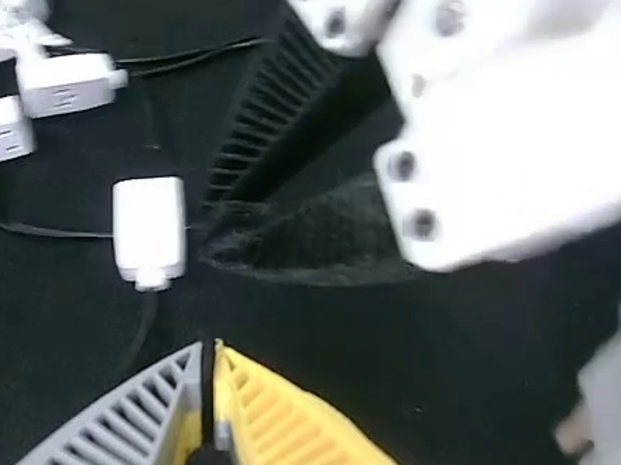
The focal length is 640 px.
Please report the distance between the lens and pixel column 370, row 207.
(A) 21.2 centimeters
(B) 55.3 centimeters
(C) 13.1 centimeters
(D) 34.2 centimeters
C

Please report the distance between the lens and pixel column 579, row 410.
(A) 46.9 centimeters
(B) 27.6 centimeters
B

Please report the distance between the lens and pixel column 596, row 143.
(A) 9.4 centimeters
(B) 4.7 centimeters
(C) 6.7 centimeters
A

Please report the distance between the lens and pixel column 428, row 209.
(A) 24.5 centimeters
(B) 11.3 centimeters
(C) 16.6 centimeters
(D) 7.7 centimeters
B

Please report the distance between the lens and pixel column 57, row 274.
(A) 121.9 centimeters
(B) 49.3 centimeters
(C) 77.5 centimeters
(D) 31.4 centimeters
D

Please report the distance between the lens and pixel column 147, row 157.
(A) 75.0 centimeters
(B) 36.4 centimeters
B

